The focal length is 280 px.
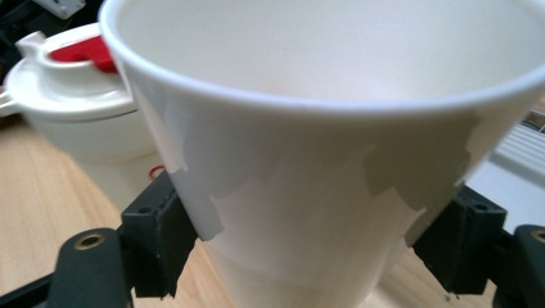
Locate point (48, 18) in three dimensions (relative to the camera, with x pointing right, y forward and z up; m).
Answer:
(-0.223, 0.276, 0.135)

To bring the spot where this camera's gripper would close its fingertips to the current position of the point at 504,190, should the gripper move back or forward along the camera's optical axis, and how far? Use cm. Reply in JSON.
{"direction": "forward", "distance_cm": 12.5}

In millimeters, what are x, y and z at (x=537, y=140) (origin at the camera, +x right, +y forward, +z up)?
(267, 279, 13)

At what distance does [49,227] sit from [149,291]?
227mm

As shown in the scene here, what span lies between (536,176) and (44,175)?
1.514 ft

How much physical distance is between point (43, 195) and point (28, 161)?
0.197 ft

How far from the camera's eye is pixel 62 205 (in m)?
0.249

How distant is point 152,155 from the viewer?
0.147 metres

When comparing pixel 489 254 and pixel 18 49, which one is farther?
pixel 18 49

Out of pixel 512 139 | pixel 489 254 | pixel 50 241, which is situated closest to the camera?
pixel 489 254

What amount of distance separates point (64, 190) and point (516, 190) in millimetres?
404

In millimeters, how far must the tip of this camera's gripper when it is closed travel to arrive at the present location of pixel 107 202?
214

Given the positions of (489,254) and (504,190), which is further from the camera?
(504,190)

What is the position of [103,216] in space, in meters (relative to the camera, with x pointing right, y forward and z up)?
(-0.146, 0.240, -0.054)

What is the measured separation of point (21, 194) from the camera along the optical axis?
10.14 inches

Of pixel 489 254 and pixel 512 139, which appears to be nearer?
pixel 489 254

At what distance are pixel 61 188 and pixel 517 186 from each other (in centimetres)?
41.3

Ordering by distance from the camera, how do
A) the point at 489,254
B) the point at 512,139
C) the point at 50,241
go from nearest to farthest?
the point at 489,254 < the point at 50,241 < the point at 512,139

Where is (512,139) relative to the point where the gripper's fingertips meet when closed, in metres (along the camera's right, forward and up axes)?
(0.234, 0.168, 0.021)

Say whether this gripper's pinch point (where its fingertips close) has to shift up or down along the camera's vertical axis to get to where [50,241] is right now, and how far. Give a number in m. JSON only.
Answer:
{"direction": "down", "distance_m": 0.065}

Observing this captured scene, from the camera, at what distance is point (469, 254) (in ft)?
0.224

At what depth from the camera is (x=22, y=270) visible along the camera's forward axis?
209 millimetres

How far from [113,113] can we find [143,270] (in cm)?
8.1

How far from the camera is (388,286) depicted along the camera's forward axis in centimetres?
19.9

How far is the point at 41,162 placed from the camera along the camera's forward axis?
0.941 feet

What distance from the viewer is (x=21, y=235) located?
22.9 centimetres

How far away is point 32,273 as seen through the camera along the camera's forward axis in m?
0.206
